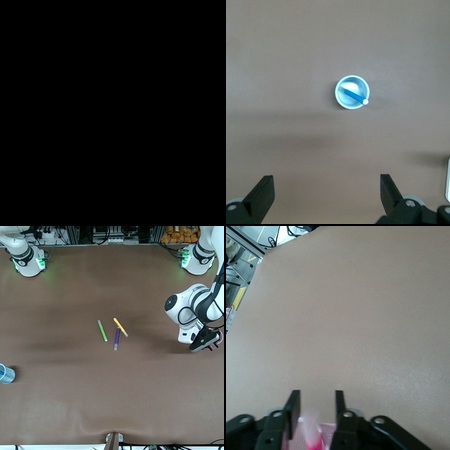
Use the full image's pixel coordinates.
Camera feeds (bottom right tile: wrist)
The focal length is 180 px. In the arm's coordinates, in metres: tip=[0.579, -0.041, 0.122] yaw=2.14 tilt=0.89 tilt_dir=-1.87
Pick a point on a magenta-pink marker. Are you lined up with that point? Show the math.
Magenta-pink marker: at (314, 439)
Spot straight below the gripper: (376, 420)
Gap right in the picture ≈ -0.080 m
Gap up in the picture ≈ -0.020 m
Picture right, in the arm's axes = (cos(yaw), sin(yaw)) = (cos(2.14), sin(2.14)) = (-0.539, 0.842)
Picture up, in the arm's axes = (-sin(yaw), cos(yaw)) = (-0.842, -0.539)
Move = gap right × picture right + gap up × picture up = -0.080 × (-0.539, 0.842) + (-0.020) × (-0.842, -0.539) = (0.060, -0.057) m
Target = tip + move = (0.579, -0.041) + (0.060, -0.057) = (0.639, -0.098) m
Length of the move = √(0.060² + (-0.057)²) = 0.083 m
Lined up (within 0.02 m)? 0.083 ≥ 0.02, so no
